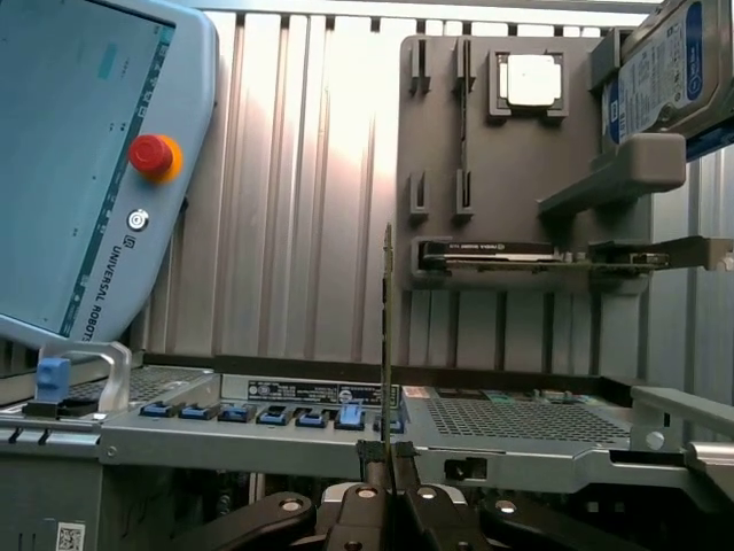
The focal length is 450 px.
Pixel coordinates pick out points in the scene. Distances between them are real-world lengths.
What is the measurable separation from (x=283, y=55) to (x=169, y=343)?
0.267 meters

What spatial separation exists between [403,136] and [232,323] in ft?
0.696

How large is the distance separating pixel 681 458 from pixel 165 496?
29.7 centimetres

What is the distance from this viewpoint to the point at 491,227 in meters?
0.373

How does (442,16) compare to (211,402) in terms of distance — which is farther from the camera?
(442,16)

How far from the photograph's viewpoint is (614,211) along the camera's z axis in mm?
373

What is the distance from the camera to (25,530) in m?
0.215

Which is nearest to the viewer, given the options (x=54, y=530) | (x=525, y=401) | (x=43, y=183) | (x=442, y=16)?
(x=54, y=530)

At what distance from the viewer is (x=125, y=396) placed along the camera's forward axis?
248 mm

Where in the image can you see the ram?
[389,333]

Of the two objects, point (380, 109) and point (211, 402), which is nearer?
point (211, 402)

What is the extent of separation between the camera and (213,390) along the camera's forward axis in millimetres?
348

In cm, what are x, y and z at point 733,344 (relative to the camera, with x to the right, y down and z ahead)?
(30.8, 5.4, 37.5)

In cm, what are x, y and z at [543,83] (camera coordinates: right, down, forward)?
(14.4, -16.1, 36.5)

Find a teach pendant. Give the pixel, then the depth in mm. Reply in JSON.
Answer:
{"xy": [93, 172], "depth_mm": 358}

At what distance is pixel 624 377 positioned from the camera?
0.358m

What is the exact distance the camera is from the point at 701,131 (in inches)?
10.18

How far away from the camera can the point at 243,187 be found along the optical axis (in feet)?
1.266

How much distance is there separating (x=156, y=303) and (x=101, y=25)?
229mm

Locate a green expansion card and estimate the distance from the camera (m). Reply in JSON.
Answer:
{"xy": [539, 256], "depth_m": 0.299}
